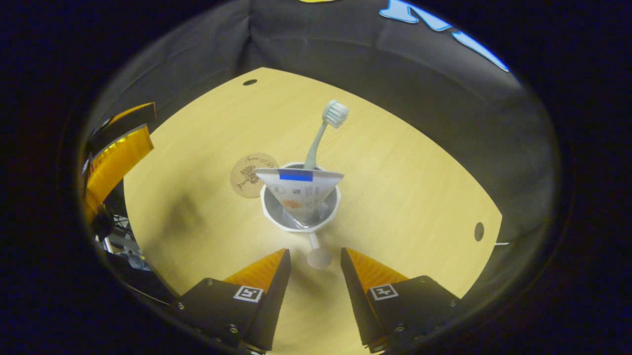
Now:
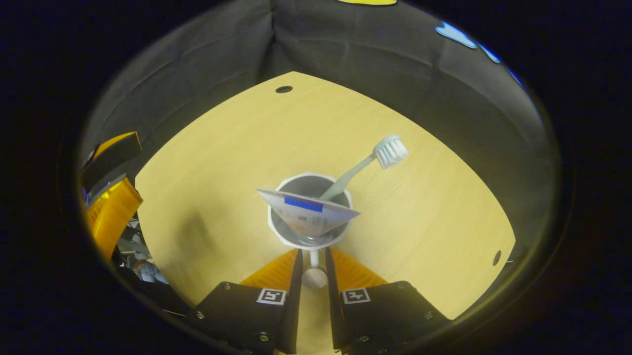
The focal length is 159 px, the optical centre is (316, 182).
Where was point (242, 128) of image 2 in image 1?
[212, 114]
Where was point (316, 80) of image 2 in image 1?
[277, 72]
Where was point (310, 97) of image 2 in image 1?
[268, 86]
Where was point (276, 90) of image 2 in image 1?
[243, 84]
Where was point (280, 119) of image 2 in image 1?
[241, 104]
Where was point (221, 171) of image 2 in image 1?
[193, 147]
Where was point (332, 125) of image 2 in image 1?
[280, 105]
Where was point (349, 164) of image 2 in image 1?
[288, 130]
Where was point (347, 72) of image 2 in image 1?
[305, 64]
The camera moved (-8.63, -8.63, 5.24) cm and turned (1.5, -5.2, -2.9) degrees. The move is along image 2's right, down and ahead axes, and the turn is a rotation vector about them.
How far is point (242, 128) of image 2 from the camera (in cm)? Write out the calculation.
In image 1: (212, 114)
Lens distortion: too large to triangulate
Depth ≈ 35.3 cm
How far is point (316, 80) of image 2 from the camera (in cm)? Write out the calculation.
In image 1: (277, 72)
Lens distortion: too large to triangulate
Depth ≈ 46.0 cm
